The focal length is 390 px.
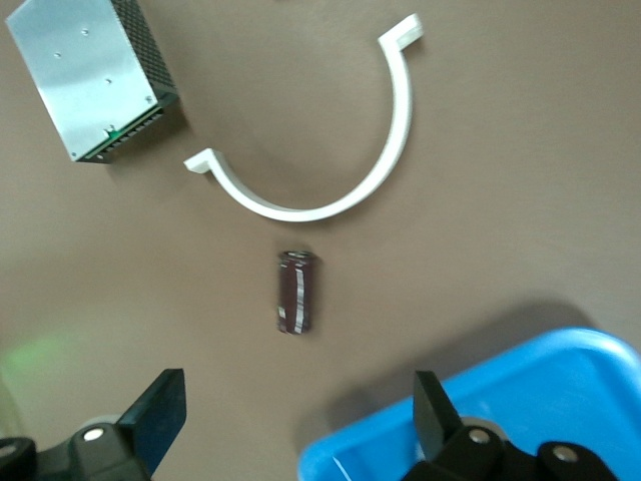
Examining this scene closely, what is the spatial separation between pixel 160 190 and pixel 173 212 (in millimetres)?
23

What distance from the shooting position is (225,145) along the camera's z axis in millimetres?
323

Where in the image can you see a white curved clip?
(363, 190)

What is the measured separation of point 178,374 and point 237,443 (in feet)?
0.864

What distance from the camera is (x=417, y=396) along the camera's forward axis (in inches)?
5.66

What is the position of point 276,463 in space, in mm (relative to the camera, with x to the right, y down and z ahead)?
(-44, 204, 360)

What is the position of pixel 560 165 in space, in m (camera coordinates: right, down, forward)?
(0.160, -0.053, 0.261)

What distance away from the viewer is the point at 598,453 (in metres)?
0.279

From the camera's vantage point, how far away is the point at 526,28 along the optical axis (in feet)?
0.833

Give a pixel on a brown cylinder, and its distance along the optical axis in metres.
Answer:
[297, 292], 0.301 metres

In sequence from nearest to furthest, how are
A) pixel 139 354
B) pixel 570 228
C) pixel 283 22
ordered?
1. pixel 570 228
2. pixel 283 22
3. pixel 139 354

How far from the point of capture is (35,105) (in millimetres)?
370

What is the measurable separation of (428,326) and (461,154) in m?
0.131

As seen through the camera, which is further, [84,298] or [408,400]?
[84,298]

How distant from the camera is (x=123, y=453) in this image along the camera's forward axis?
0.093m

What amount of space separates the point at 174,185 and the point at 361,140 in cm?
16.9

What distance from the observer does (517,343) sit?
0.936 feet

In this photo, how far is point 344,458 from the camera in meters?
0.334

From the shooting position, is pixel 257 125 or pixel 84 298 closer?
pixel 257 125
